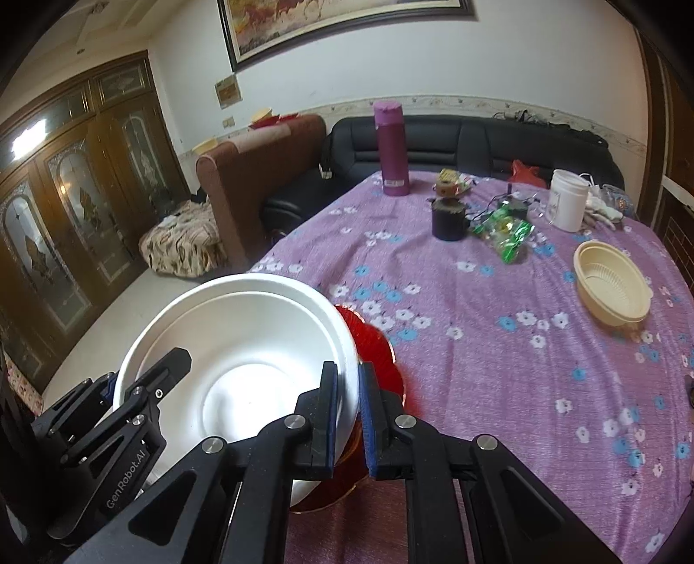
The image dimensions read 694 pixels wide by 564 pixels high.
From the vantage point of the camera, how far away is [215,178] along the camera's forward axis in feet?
3.641

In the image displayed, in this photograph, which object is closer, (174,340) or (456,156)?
(174,340)

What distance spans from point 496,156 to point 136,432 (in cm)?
157.9

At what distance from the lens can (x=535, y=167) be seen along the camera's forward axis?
3.171ft

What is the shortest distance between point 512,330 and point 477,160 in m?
1.282

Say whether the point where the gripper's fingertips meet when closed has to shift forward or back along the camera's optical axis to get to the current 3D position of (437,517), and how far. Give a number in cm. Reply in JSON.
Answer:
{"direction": "back", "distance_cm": 8.8}

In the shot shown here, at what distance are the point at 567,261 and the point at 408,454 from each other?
0.429 m

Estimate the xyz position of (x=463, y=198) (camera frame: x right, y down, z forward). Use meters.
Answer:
(0.263, -0.218, 0.508)

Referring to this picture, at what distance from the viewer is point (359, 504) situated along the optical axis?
0.533 ft

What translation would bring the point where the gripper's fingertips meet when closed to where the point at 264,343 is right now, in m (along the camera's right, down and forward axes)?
(-0.057, -0.005, 0.054)

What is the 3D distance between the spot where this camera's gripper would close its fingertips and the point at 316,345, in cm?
3.8

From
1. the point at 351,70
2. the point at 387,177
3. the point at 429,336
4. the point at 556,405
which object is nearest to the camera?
the point at 556,405

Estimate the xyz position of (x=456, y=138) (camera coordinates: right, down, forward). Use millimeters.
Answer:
(627, -881, 1169)

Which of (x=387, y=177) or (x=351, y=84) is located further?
(x=351, y=84)

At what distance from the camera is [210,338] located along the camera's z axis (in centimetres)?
17.7

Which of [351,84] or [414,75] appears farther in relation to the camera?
[351,84]

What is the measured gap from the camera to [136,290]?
2.148m

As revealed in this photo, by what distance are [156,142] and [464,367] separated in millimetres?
3556

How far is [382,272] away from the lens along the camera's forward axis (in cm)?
36.8

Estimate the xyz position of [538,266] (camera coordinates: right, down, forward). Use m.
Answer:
(0.288, -0.049, 0.312)

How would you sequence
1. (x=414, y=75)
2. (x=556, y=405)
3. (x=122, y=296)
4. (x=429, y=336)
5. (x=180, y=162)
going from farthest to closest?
(x=180, y=162)
(x=122, y=296)
(x=414, y=75)
(x=429, y=336)
(x=556, y=405)

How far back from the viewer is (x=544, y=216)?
1.370 ft

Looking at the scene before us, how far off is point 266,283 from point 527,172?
1176 mm

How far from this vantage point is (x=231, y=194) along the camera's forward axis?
1.206 m

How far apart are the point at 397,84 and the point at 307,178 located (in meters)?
0.881

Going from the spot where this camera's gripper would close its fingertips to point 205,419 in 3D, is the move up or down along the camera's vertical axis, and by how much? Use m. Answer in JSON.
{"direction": "down", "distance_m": 0.050}

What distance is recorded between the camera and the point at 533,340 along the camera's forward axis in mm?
243
